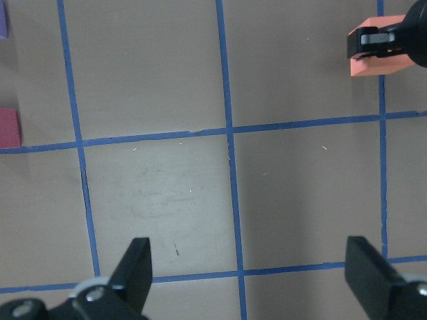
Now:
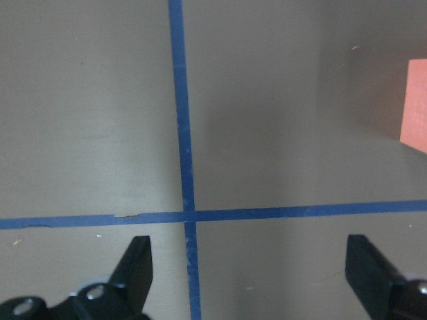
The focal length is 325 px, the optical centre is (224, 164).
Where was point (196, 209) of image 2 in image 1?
[233, 126]
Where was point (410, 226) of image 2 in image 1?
[351, 131]
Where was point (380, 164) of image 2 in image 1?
[329, 96]
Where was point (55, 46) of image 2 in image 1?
[164, 42]
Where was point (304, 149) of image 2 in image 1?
[289, 89]
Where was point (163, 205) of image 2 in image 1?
[215, 124]
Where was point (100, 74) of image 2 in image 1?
[185, 55]
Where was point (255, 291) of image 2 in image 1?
[267, 175]
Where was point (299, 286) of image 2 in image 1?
[292, 171]
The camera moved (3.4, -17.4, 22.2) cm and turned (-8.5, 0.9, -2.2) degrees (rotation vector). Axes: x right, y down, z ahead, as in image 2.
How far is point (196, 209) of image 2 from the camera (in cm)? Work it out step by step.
Match in image 1: (233, 126)
Lens distortion: small
With the camera's turn undone = (233, 126) rotated by (8.5, -0.9, 2.2) degrees = (231, 76)
Parallax in y = 76 - 209 = -133 px
Pixels from centre = 76 - 164 = -88 px
Depth = (focal length * move down - pixels from centre * move ahead) / parallax = (325 * (-17.4) - (-88) * 22.2) / (-133) = (-5655 - (-1953.6)) / (-133) = -3701.4 / (-133) = 27.8 cm
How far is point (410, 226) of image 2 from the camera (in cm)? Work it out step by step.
Match in image 1: (351, 131)
Lens distortion: small
With the camera's turn undone = (351, 131) rotated by (8.5, -0.9, 2.2) degrees = (350, 87)
Parallax in y = 87 - 226 = -139 px
Pixels from centre = 87 - 164 = -77 px
Depth = (focal length * move down - pixels from centre * move ahead) / parallax = (325 * (-17.4) - (-77) * 22.2) / (-139) = (-5655 - (-1709.4)) / (-139) = -3945.6 / (-139) = 28.4 cm
